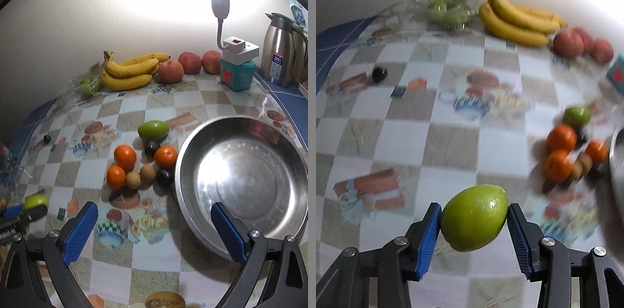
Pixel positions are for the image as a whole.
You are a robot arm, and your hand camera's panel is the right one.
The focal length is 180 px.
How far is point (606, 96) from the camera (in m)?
0.333
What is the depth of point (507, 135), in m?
0.242
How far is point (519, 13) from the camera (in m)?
0.306
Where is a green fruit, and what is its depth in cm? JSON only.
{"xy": [474, 221], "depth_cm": 9.5}
